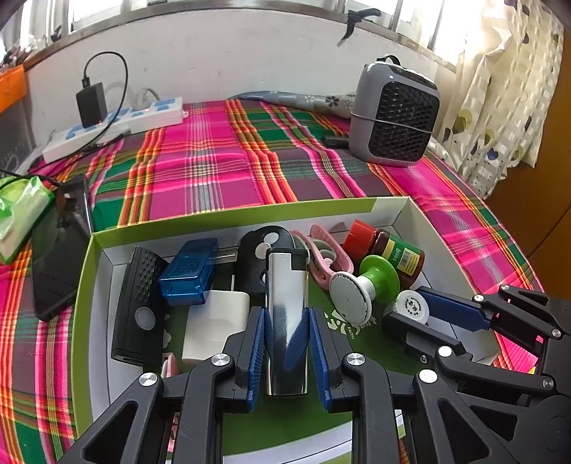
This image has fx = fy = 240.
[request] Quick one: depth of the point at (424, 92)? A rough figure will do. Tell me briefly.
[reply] In camera coordinates, the point at (424, 92) has a depth of 8 in.
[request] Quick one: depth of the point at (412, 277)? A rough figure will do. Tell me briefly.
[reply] In camera coordinates, the point at (412, 277) has a depth of 5 in.
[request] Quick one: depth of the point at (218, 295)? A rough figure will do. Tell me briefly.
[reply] In camera coordinates, the point at (218, 295) has a depth of 5 in.
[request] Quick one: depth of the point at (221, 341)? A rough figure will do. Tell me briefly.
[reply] In camera coordinates, the point at (221, 341) has a depth of 4 in.
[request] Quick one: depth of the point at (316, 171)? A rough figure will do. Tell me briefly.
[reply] In camera coordinates, the point at (316, 171) has a depth of 10 in.
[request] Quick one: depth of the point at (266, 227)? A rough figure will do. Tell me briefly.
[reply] In camera coordinates, the point at (266, 227) has a depth of 6 in.
